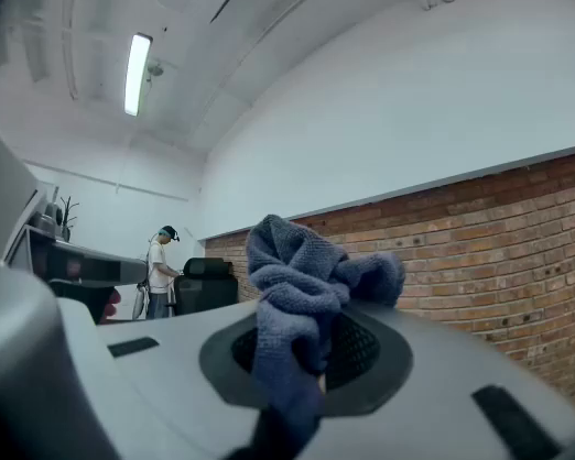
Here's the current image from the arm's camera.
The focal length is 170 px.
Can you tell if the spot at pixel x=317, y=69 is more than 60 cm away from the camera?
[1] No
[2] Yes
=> [2]
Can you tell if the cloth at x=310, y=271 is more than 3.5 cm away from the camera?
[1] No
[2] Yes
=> [2]
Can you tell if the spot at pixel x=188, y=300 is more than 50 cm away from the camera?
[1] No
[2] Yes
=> [2]
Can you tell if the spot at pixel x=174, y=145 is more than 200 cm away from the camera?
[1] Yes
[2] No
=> [1]
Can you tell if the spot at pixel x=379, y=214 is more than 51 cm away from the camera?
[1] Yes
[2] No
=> [1]
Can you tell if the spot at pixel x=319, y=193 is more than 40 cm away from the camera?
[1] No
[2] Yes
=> [2]
